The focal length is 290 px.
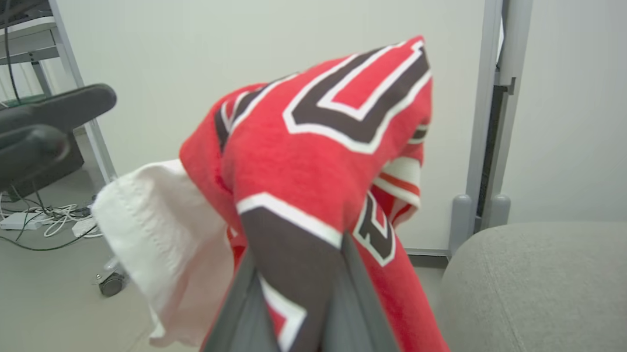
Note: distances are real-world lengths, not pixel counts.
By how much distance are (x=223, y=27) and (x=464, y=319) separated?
0.670 m

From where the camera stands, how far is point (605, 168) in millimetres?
583

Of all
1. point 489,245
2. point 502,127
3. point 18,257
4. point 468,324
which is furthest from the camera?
point 18,257

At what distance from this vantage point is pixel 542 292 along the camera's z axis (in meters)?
0.288

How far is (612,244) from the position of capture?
1.056 feet

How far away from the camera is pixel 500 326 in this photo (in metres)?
0.285

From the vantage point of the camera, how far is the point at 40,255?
1.004 meters

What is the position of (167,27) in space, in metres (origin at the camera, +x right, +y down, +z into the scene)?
(-0.332, -0.339, 0.619)

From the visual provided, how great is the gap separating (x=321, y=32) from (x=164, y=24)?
362 millimetres

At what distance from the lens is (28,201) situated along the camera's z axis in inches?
56.88

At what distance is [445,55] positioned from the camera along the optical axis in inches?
21.72

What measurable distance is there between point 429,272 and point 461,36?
0.591 m

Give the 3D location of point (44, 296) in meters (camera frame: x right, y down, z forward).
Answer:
(-0.817, 0.370, 0.816)

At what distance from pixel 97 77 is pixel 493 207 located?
40.88 inches

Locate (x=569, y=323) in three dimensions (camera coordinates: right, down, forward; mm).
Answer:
(226, 131, 252)

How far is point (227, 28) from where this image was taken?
1.968 feet

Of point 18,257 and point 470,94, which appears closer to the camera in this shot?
point 470,94

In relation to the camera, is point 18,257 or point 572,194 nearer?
point 572,194

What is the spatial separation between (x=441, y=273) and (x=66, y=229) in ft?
4.714

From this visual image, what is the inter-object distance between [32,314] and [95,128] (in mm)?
559

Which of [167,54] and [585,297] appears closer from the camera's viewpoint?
[585,297]

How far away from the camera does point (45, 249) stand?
103.4 cm

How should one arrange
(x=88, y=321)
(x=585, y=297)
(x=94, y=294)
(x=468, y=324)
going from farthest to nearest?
(x=94, y=294) > (x=88, y=321) > (x=468, y=324) > (x=585, y=297)
